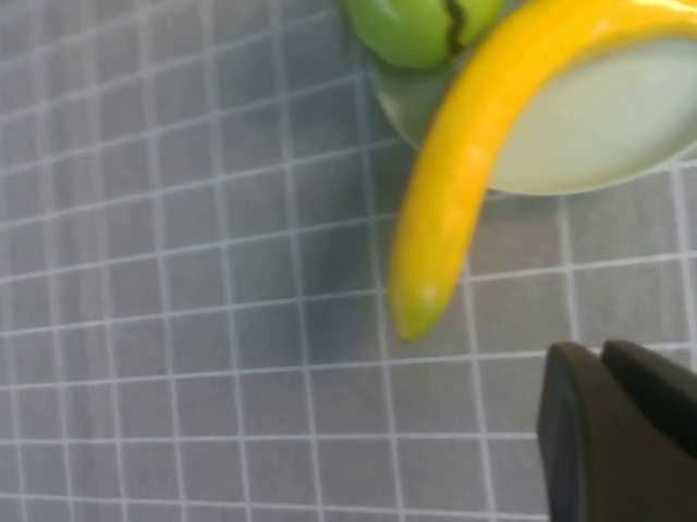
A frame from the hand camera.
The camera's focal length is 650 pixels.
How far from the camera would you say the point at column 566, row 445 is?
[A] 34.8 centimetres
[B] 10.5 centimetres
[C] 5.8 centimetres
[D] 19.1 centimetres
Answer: B
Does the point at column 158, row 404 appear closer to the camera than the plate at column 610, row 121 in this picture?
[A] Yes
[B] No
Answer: B
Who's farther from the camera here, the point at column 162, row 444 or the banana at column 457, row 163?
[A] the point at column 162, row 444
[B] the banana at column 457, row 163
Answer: A
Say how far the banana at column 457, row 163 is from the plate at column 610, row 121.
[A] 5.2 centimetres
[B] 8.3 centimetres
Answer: B
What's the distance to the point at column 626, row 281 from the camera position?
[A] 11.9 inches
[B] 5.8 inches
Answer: A
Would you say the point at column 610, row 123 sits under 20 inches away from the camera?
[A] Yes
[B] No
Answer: A
